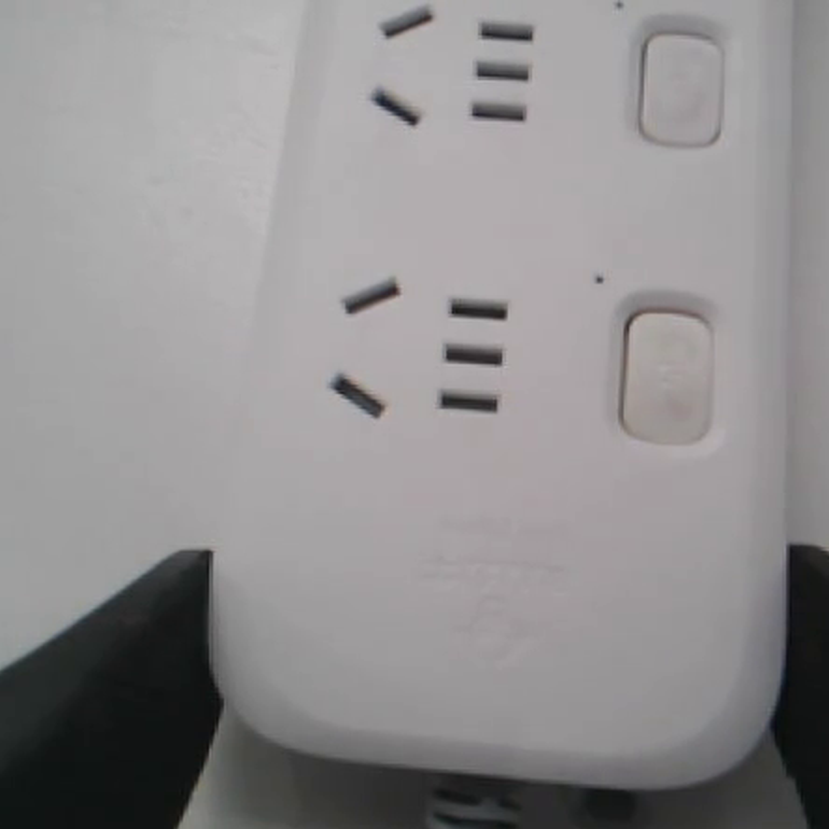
Query: Fingertips: closer than 1 cm to the strip seen at (512,469)? Return a boolean.
Result: false
